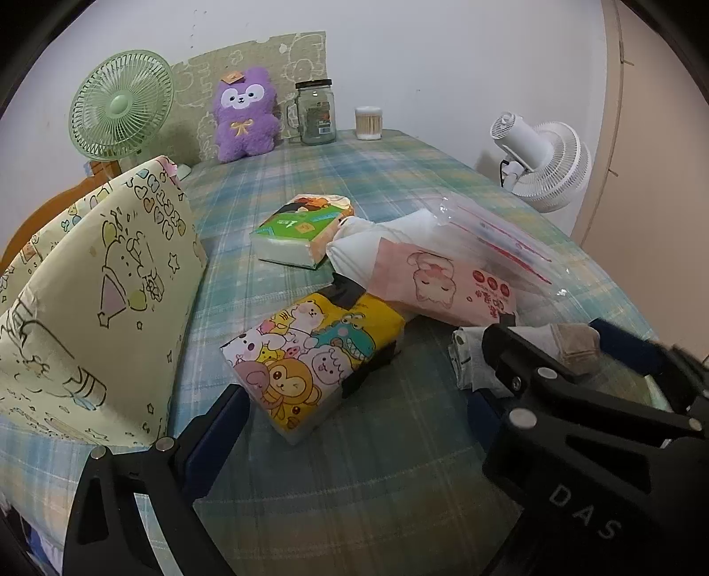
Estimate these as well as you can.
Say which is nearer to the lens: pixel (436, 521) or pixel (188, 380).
pixel (436, 521)
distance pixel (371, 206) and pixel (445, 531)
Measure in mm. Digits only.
251
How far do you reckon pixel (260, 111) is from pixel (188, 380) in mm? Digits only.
522
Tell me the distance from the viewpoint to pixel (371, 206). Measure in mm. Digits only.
246
